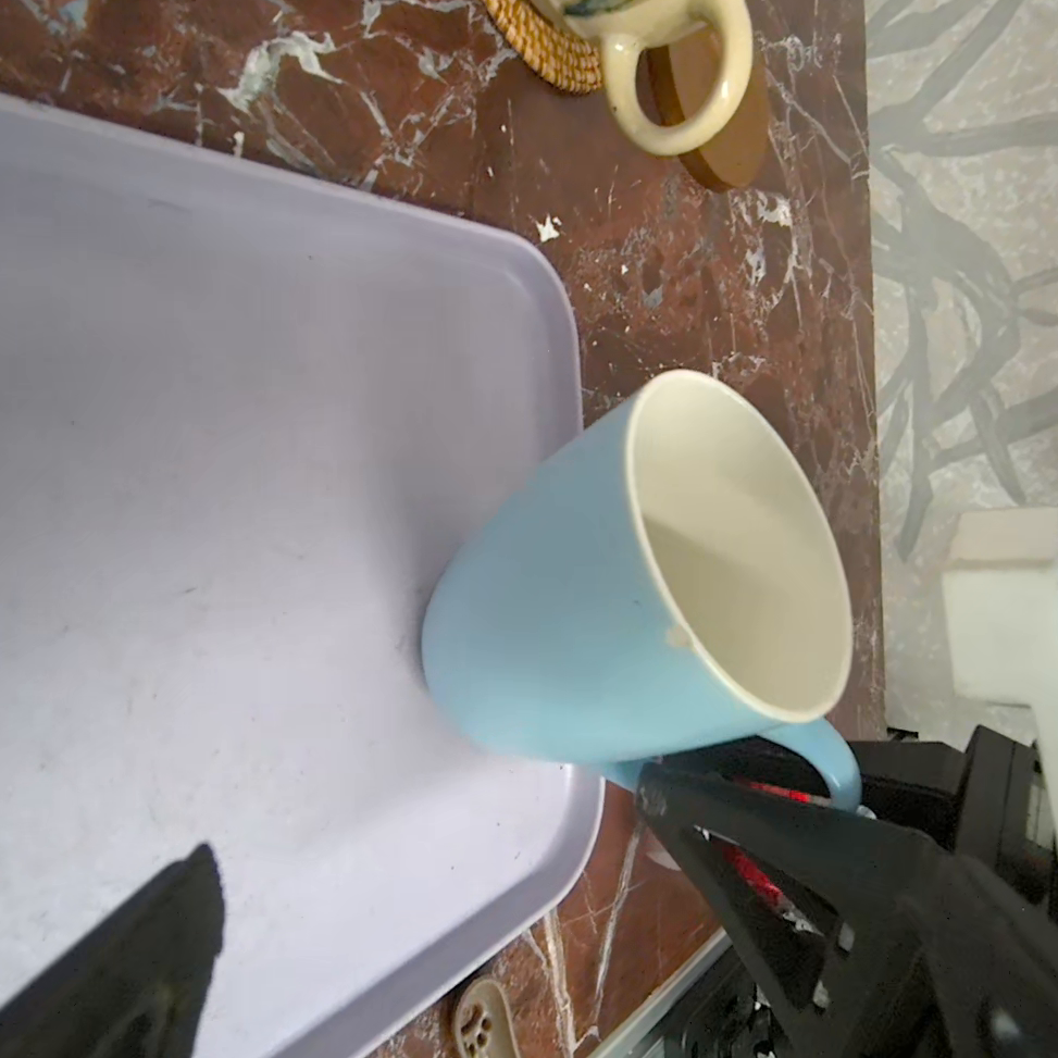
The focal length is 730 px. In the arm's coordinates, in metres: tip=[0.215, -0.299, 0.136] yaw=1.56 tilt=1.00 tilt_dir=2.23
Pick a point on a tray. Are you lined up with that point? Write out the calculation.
Tray: pixel (34, 424)
Spot straight below the gripper: (153, 748)
Gap right in the picture: about -0.028 m
Gap up in the picture: about 0.068 m
Picture right, in the arm's axes = (cos(yaw), sin(yaw)) = (cos(1.56), sin(1.56)) = (0.011, 1.000)
Picture up, in the arm's axes = (-sin(yaw), cos(yaw)) = (-1.000, 0.011)
Move = gap right * picture right + gap up * picture up = -0.028 * (0.011, 1.000) + 0.068 * (-1.000, 0.011) = (-0.068, -0.027) m
Target = tip + move = (0.215, -0.299) + (-0.068, -0.027) = (0.147, -0.326) m
Length of the move = sqrt((-0.068)^2 + (-0.027)^2) = 0.073 m
Lined up (within 0.02 m)? 0.073 >= 0.02, so no
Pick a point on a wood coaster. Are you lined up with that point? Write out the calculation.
Wood coaster: pixel (730, 157)
Spot straight below the gripper: (153, 748)
Gap right in the picture: about 0.267 m
Gap up in the picture: about 0.237 m
Picture right, in the arm's axes = (cos(yaw), sin(yaw)) = (cos(1.56), sin(1.56)) = (0.011, 1.000)
Picture up, in the arm's axes = (-sin(yaw), cos(yaw)) = (-1.000, 0.011)
Move = gap right * picture right + gap up * picture up = 0.267 * (0.011, 1.000) + 0.237 * (-1.000, 0.011) = (-0.234, 0.270) m
Target = tip + move = (0.215, -0.299) + (-0.234, 0.270) = (-0.019, -0.029) m
Length of the move = sqrt((-0.234)^2 + 0.270^2) = 0.357 m
Lined up (within 0.02 m)? 0.357 >= 0.02, so no
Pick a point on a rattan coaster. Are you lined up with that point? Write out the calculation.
Rattan coaster: pixel (556, 53)
Spot straight below the gripper: (153, 748)
Gap right in the picture: about 0.135 m
Gap up in the picture: about 0.225 m
Picture right, in the arm's axes = (cos(yaw), sin(yaw)) = (cos(1.56), sin(1.56)) = (0.011, 1.000)
Picture up, in the arm's axes = (-sin(yaw), cos(yaw)) = (-1.000, 0.011)
Move = gap right * picture right + gap up * picture up = 0.135 * (0.011, 1.000) + 0.225 * (-1.000, 0.011) = (-0.224, 0.137) m
Target = tip + move = (0.215, -0.299) + (-0.224, 0.137) = (-0.009, -0.162) m
Length of the move = sqrt((-0.224)^2 + 0.137^2) = 0.263 m
Lined up (within 0.02 m)? 0.263 >= 0.02, so no
